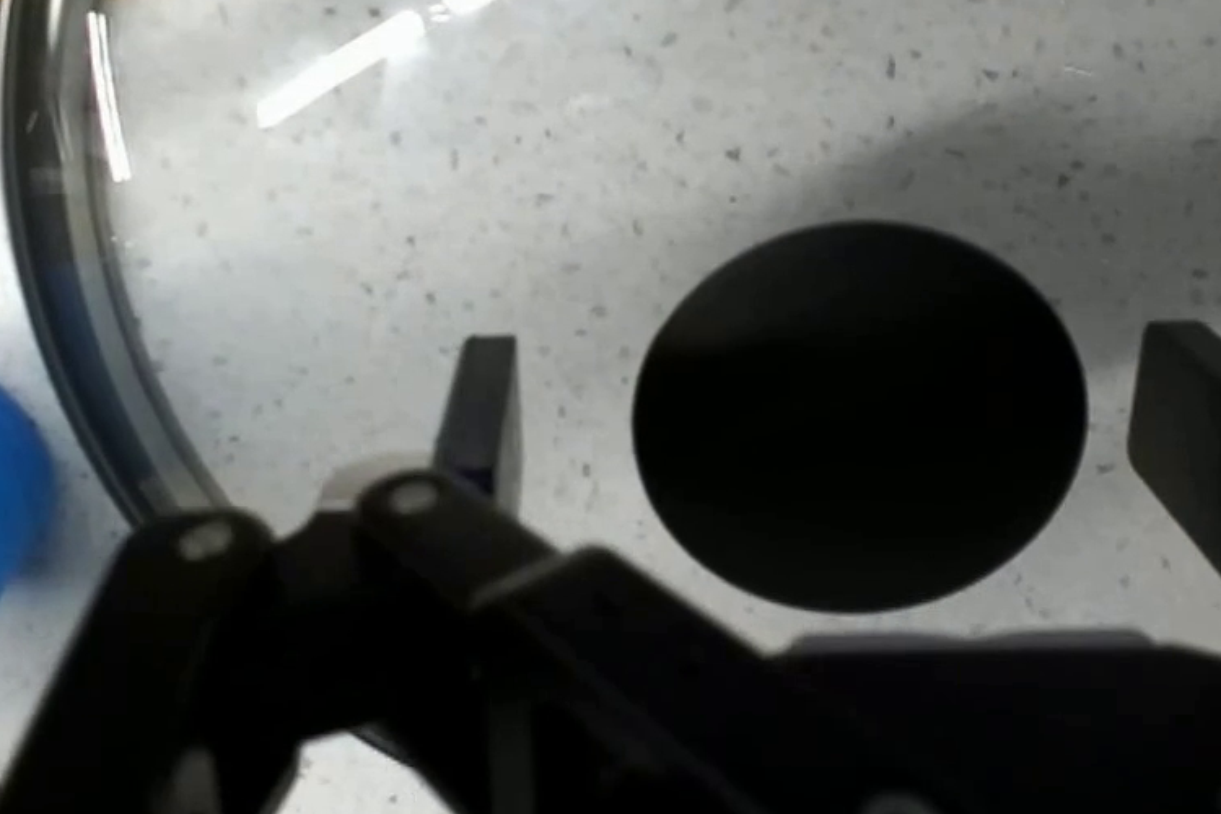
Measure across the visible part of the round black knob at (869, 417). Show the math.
Physical size ≈ 5.7 cm
Endpoints: (632, 417), (1086, 417)
Size in pixels = 1086 − 632 = 454 px
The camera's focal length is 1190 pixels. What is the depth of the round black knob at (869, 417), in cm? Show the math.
Distance from the camera = focal length × physical size ÷ size in pixels = 1190 × 5.7 ÷ 454 = 14.9 cm
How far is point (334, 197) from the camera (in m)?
0.22
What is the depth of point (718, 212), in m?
0.21
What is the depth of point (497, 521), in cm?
10.9
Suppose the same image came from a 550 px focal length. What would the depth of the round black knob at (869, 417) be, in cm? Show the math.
Distance from the camera = focal length × physical size ÷ size in pixels = 550 × 5.7 ÷ 454 = 6.9 cm
